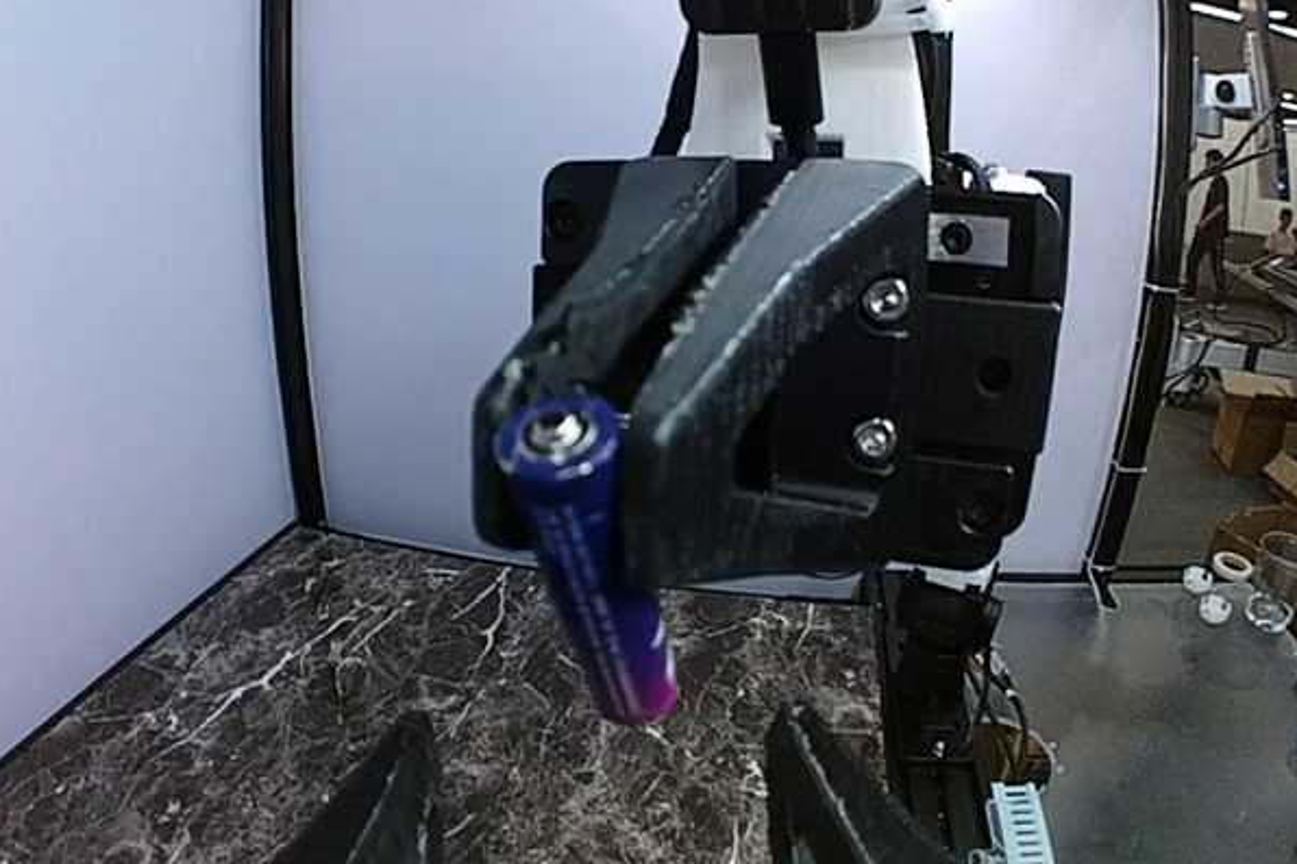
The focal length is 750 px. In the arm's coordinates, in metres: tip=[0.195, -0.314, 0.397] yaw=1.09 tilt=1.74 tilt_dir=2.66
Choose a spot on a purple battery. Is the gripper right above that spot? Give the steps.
Purple battery: pixel (556, 451)
Where the gripper would land: (607, 740)
Error right in the picture ≈ -0.005 m
Error up in the picture ≈ -0.022 m (measured parallel to the ground, though from here the point appears above the landing spot)
Picture right, in the arm's axes = (cos(yaw), sin(yaw)) = (cos(1.09), sin(1.09)) = (0.462, 0.887)
Picture up, in the arm's axes = (-sin(yaw), cos(yaw)) = (-0.887, 0.462)
Move = error right * picture right + error up * picture up = -0.005 * (0.462, 0.887) + (-0.022) * (-0.887, 0.462) = (0.017, -0.015) m
New position = tip + move = (0.195, -0.314) + (0.017, -0.015) = (0.212, -0.329) m
Distance to move = sqrt(0.017^2 + (-0.015)^2) = 0.023 m
Lined up (within 0.02 m)? 0.023 >= 0.02, so no
